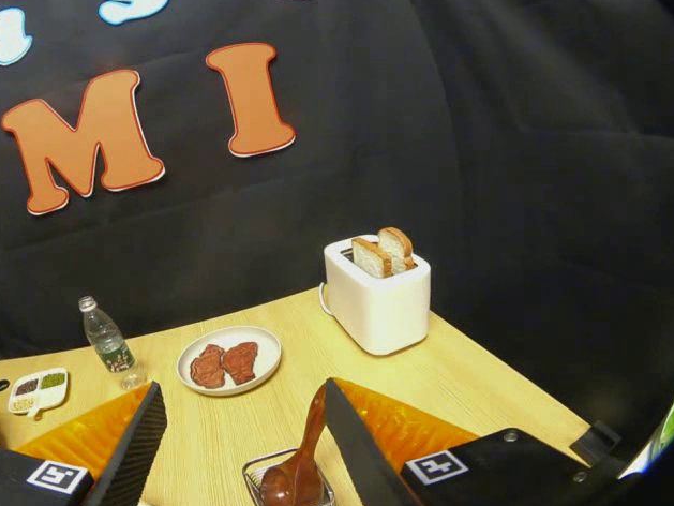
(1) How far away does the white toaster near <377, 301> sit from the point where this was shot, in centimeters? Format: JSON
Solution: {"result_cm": 51.9}
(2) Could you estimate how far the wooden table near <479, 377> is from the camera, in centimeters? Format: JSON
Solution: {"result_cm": 46.7}
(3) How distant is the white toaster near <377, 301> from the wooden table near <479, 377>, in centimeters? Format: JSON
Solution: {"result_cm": 21.8}
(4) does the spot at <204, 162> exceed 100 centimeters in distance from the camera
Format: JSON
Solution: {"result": false}
